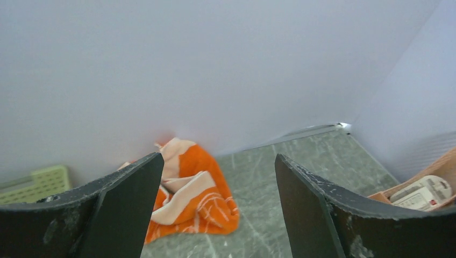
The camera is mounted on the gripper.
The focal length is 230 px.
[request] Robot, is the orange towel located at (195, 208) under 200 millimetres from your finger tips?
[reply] No
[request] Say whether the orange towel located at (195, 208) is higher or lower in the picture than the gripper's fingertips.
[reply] Lower
